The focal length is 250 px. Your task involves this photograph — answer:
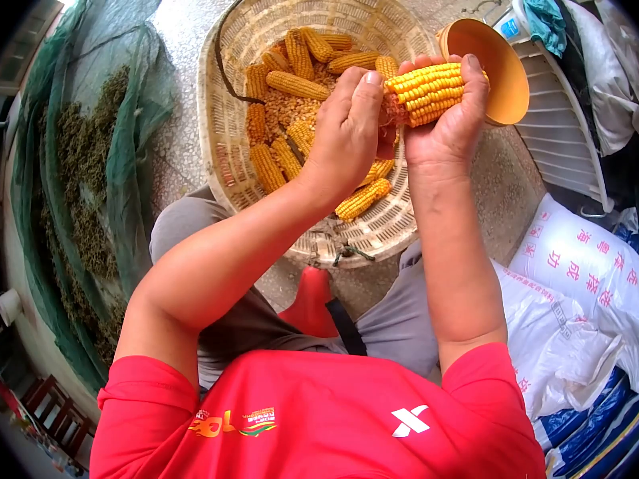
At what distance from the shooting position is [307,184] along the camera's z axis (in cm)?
20.1

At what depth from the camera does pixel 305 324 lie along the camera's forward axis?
533mm

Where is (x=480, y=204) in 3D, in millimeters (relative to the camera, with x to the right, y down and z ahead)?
(590, -133, 749)

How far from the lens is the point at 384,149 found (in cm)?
22.2

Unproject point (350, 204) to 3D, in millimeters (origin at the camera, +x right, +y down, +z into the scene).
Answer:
(74, -83, 575)

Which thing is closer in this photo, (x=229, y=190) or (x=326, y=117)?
(x=326, y=117)

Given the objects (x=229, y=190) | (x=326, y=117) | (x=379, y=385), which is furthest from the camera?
(x=229, y=190)

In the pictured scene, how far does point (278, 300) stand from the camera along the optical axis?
783mm

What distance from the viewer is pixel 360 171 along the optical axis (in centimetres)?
19.5

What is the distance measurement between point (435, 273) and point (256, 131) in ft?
1.608

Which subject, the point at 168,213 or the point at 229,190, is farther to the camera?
the point at 229,190

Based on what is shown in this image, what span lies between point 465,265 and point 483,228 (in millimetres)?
743

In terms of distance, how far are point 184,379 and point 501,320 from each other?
0.343 meters

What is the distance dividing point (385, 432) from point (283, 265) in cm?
62.7

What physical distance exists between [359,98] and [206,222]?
0.215m

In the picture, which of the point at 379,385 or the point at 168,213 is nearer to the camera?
the point at 379,385

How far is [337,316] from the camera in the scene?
1.523 feet

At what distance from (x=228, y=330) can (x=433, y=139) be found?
0.336 m

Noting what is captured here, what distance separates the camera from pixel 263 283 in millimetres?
772

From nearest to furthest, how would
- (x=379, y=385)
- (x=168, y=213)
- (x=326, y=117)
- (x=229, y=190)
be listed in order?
(x=326, y=117) → (x=379, y=385) → (x=168, y=213) → (x=229, y=190)

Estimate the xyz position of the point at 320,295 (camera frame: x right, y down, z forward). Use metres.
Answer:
(0.002, 0.148, 0.638)

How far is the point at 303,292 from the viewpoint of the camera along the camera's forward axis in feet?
2.122

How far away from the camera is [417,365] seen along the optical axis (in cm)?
32.0
